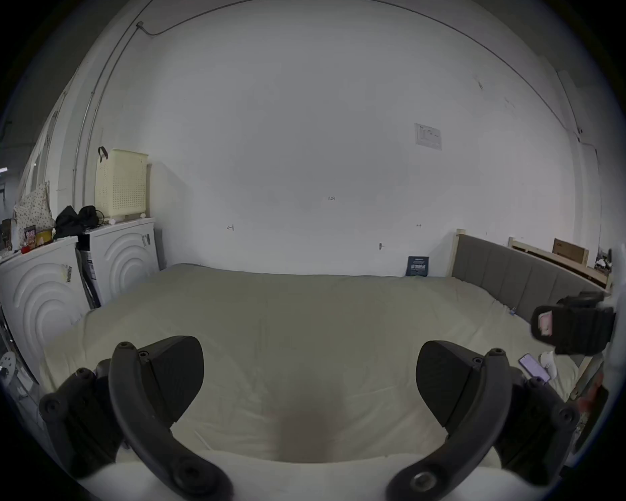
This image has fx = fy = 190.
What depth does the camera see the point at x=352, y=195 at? ~111.6 centimeters
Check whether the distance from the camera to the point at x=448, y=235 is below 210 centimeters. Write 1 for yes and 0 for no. 1
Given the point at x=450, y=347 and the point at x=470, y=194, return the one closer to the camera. the point at x=450, y=347
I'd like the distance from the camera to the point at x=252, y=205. ~113.2 centimeters
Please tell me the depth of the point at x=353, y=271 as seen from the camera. ~122.2 centimeters
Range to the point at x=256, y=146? ~104.7 centimeters
